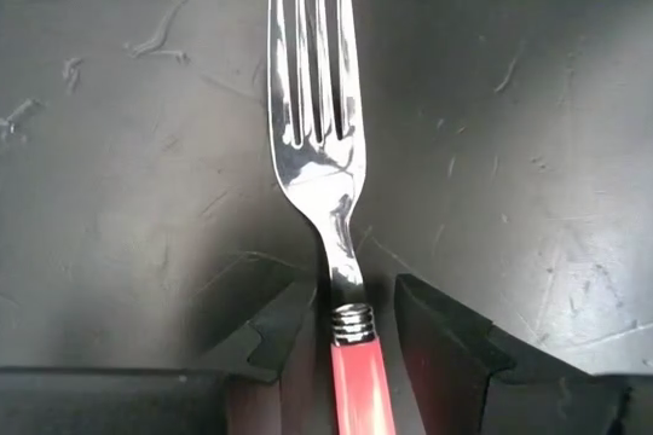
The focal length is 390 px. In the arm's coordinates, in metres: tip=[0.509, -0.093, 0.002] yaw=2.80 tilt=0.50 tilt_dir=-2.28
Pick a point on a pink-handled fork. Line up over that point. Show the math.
Pink-handled fork: pixel (333, 207)
Spot straight below the gripper: (354, 289)
Gap right in the image ≈ -0.007 m
Gap up in the image ≈ 0.023 m
Image right, in the arm's axes = (cos(yaw), sin(yaw)) = (cos(2.80), sin(2.80)) = (-0.942, 0.335)
Image up, in the arm's axes = (-sin(yaw), cos(yaw)) = (-0.335, -0.942)
Move = gap right · image right + gap up · image up = -0.007 · (-0.942, 0.335) + 0.023 · (-0.335, -0.942) = (-0.001, -0.024) m
Goal = tip + move = (0.509, -0.093) + (-0.001, -0.024) = (0.508, -0.117) m
Distance to move = √((-0.001)² + (-0.024)²) = 0.024 m
Lined up before moving (within 0.02 m)? 0.024 ≥ 0.02, so no
